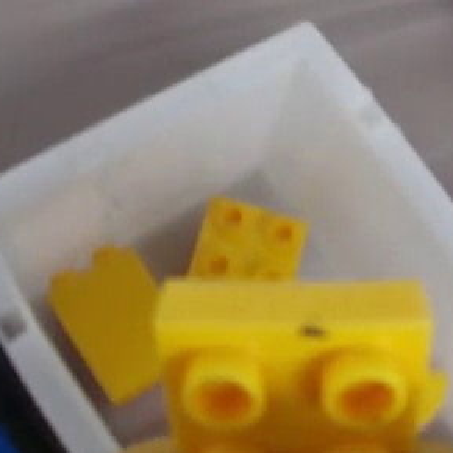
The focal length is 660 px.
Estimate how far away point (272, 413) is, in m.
0.073
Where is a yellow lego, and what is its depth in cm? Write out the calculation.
Pixel: (244, 241)
Opposite edges: (199, 234), (299, 264)
Apparent size = √((299 - 199)² + (264 - 234)²) = 104 px
Actual size ≈ 3.2 cm
Depth = focal length × actual size / apparent size = 660 × 3.2 / 104 = 20.3 cm
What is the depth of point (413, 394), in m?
0.073
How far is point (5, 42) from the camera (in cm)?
25.9
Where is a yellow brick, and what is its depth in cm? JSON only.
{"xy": [300, 386], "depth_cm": 7.1}
